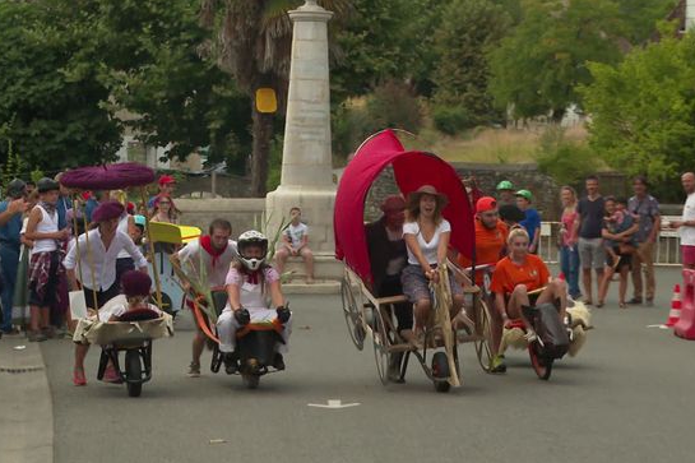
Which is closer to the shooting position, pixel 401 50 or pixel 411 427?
pixel 411 427

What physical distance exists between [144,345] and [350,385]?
72.7 inches

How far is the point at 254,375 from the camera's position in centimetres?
1459

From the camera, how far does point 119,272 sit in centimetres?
1574

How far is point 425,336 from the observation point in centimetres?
1462

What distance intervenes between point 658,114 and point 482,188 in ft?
22.0

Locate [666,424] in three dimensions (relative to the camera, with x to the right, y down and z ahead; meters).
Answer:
(2.24, 1.35, 12.57)

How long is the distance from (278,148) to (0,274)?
113ft

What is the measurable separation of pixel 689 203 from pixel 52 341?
7948 millimetres

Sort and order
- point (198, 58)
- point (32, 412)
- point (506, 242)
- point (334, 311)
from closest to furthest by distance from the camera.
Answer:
point (32, 412) → point (506, 242) → point (334, 311) → point (198, 58)

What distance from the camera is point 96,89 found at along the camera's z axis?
5385 cm

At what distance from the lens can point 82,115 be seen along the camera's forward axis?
5357 cm

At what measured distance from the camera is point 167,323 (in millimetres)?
14219

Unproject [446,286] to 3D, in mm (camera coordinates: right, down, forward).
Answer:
(811, 447, 14593)

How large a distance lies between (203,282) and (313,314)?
26.6 ft

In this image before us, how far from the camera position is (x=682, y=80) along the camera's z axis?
38.3 metres

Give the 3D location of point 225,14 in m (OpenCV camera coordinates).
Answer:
(-2.82, -4.99, 41.22)

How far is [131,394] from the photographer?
14.2 metres

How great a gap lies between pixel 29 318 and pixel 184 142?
113ft

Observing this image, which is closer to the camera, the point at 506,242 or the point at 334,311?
the point at 506,242

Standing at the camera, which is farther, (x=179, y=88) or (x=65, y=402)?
(x=179, y=88)

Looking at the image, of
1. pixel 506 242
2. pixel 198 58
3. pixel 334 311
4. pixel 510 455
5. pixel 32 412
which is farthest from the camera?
pixel 198 58

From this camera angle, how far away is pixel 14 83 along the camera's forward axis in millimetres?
52067
